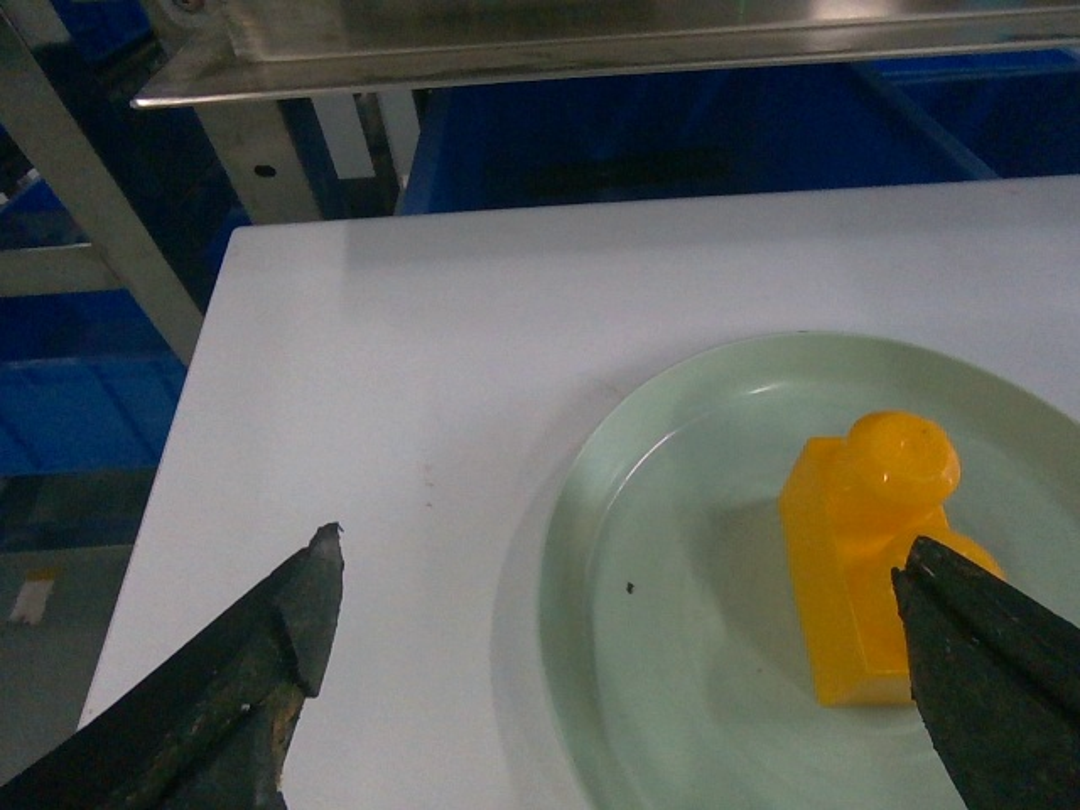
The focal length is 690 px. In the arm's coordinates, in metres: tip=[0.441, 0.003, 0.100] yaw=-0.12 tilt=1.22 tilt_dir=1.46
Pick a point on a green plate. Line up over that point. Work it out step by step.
Green plate: pixel (677, 670)
Where the gripper would land: (615, 744)
Gap right in the image ≈ 0.018 m
Gap up in the image ≈ 0.017 m
Image right, in the arm's axes = (cos(yaw), sin(yaw)) = (cos(-0.12), sin(-0.12)) = (0.993, -0.120)
Image up, in the arm's axes = (-sin(yaw), cos(yaw)) = (0.120, 0.993)
Move = gap right · image right + gap up · image up = 0.018 · (0.993, -0.120) + 0.017 · (0.120, 0.993) = (0.020, 0.015) m
Target = tip + move = (0.441, 0.003) + (0.020, 0.015) = (0.461, 0.018) m
Length of the move = √(0.020² + 0.015²) = 0.025 m
Lined up already (within 0.02 m)? 0.025 ≥ 0.02, so no
